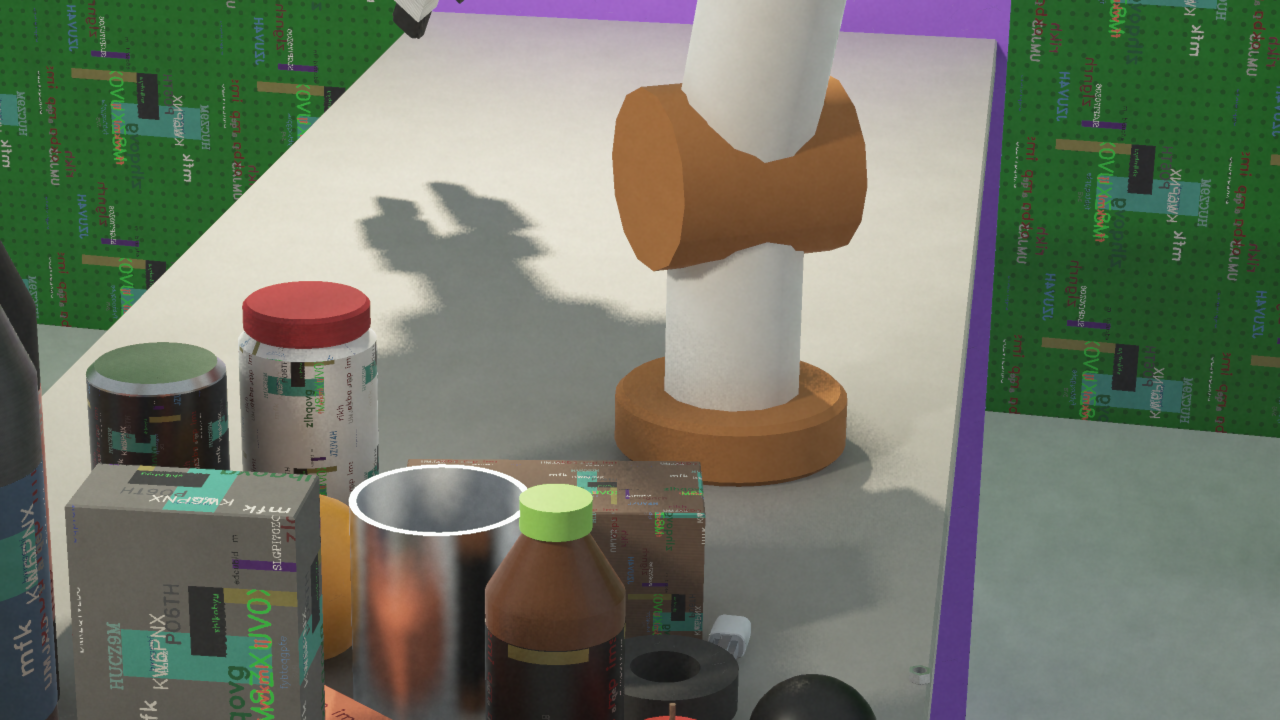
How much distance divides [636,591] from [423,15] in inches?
27.79

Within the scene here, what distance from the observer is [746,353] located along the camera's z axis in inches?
58.59

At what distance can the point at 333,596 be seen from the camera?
1241 millimetres

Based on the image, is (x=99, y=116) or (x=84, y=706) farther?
(x=99, y=116)

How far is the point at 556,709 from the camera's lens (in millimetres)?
1121

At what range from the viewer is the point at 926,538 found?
1.43 meters

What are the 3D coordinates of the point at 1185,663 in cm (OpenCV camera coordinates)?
(60.7, 33.8, 305.0)

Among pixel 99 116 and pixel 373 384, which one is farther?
pixel 99 116

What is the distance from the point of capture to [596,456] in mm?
1527

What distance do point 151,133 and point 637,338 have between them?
7.628 feet

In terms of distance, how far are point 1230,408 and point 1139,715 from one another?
0.87m

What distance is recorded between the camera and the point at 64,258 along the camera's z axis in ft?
13.14

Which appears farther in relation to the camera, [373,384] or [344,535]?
[373,384]

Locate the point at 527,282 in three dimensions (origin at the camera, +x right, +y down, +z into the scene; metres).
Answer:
(-0.074, -0.051, 1.813)

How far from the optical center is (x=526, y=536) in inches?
44.10

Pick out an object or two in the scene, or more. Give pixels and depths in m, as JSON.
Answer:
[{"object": "mug", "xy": [426, 586], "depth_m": 1.173}, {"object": "jar", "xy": [309, 384], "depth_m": 1.307}]

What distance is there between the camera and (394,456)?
4.993 feet

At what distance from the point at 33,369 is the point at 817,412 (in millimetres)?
523
